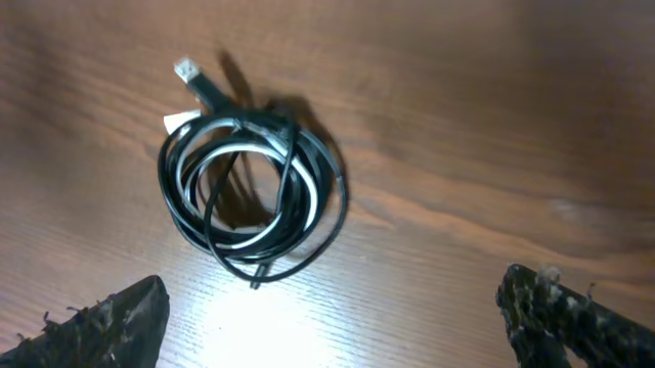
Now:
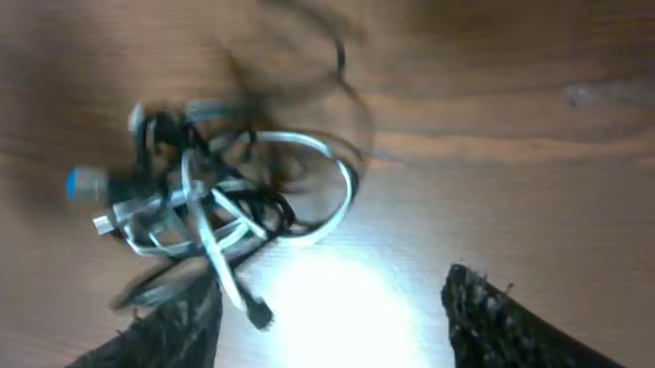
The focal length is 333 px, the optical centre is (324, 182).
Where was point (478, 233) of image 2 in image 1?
[447, 309]
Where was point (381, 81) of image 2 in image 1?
[396, 144]
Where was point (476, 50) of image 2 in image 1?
[486, 144]
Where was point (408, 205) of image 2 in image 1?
[390, 265]
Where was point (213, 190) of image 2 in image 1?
moved
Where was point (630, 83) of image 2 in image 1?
[607, 212]
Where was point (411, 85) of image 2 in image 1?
[423, 156]
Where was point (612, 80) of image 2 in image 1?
[593, 205]
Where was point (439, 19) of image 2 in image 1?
[462, 107]
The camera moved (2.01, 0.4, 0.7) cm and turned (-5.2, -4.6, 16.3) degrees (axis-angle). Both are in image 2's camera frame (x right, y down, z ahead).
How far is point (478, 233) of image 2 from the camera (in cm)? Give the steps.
Same point in image 1: (447, 309)
Lens distortion: small
Without the rotation = (447, 309) rotated by (5.2, 4.6, -16.3) degrees = (502, 236)
Disparity in x = 502 - 478 = 24 px
Pixels from centre = 502 - 324 = 178 px
Depth = (focal length * move right - pixels from centre * move ahead) / disparity = (333 * 2.01 - 178 * 0.7) / 24 = (669.33 - 124.6) / 24 = 544.73 / 24 = 22.7 cm
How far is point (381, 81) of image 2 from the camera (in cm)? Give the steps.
Same point in image 1: (396, 144)
Lens distortion: small
Without the rotation = (396, 144) rotated by (5.2, 4.6, -16.3) degrees = (407, 89)
Disparity in x = 407 - 381 = 26 px
Pixels from centre = 407 - 324 = 83 px
Depth = (focal length * move right - pixels from centre * move ahead) / disparity = (333 * 2.01 - 83 * 0.7) / 26 = (669.33 - 58.1) / 26 = 611.23 / 26 = 23.5 cm
